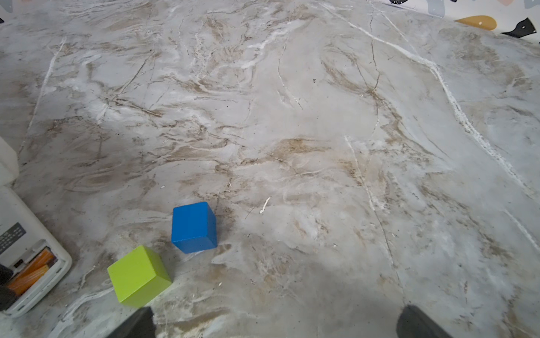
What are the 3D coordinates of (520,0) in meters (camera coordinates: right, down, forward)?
(0.361, -0.226, 0.358)

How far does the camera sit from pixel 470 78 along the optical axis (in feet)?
1.040

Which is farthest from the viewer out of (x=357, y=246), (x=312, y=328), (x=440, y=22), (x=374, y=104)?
(x=440, y=22)

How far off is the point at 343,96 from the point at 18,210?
14.19 inches

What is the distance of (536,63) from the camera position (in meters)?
0.321

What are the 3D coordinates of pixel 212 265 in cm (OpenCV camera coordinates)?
(-5.0, 7.9, 22.0)

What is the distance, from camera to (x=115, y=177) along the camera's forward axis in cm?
27.9

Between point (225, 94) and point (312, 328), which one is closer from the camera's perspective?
point (312, 328)

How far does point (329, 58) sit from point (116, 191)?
31.1cm

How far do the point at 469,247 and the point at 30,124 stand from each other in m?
0.511

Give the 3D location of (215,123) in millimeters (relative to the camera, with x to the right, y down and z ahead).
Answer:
(-66, -51, 310)

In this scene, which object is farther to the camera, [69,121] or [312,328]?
[69,121]

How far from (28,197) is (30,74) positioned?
227 millimetres

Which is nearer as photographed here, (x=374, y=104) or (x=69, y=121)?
(x=374, y=104)

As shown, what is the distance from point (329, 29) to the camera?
39.7 cm

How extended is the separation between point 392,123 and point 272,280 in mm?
210

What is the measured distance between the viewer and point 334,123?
295mm

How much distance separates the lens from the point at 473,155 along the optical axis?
25.6cm

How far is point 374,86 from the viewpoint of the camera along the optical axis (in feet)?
1.056

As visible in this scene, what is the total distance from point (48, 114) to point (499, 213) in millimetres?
526

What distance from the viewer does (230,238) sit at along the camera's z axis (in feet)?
0.760

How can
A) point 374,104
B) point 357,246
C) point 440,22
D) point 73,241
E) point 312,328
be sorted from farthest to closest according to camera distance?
point 440,22, point 374,104, point 73,241, point 357,246, point 312,328

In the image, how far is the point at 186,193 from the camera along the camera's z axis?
261 millimetres
